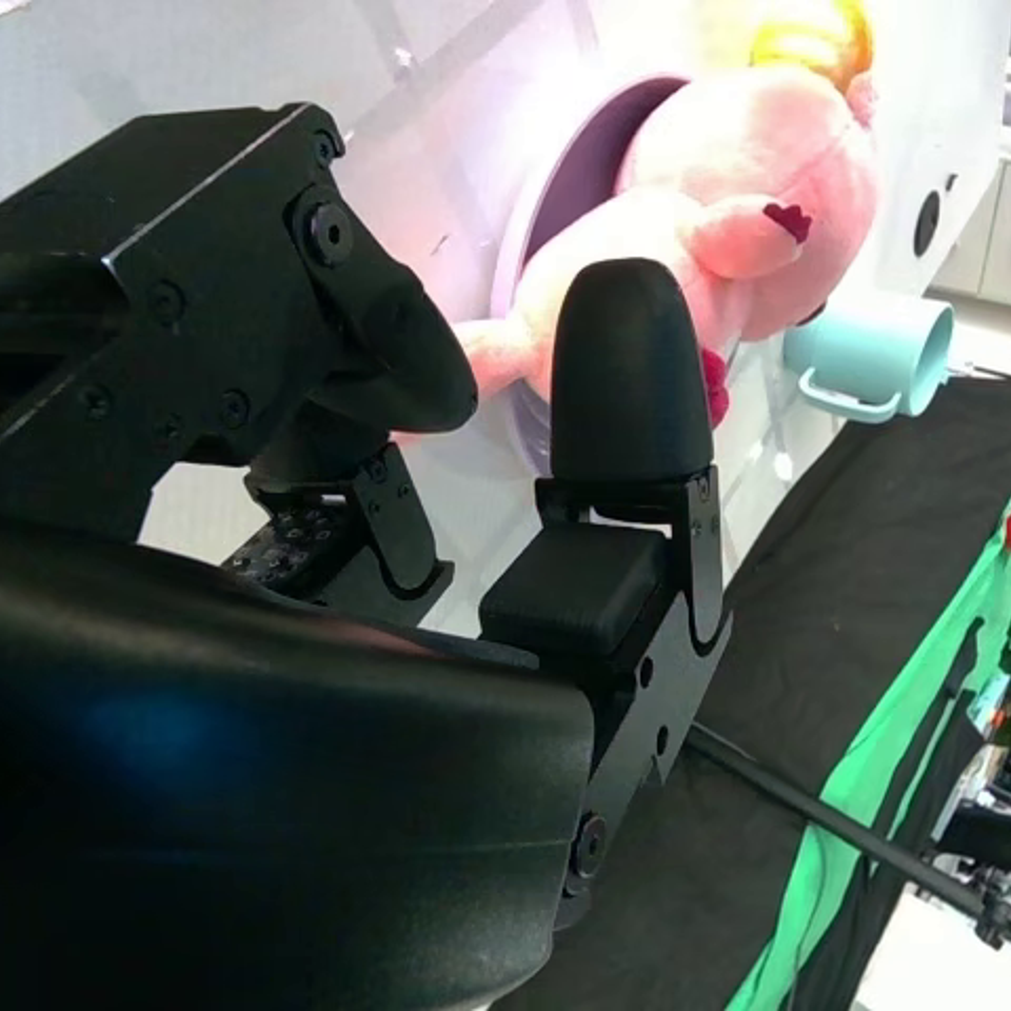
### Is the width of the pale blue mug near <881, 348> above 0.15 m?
No

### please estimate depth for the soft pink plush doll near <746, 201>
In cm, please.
27.1 cm

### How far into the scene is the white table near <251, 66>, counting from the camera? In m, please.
0.232 m

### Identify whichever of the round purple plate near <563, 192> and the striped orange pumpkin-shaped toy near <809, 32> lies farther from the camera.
The striped orange pumpkin-shaped toy

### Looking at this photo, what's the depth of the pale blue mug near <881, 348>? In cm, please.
52.3 cm

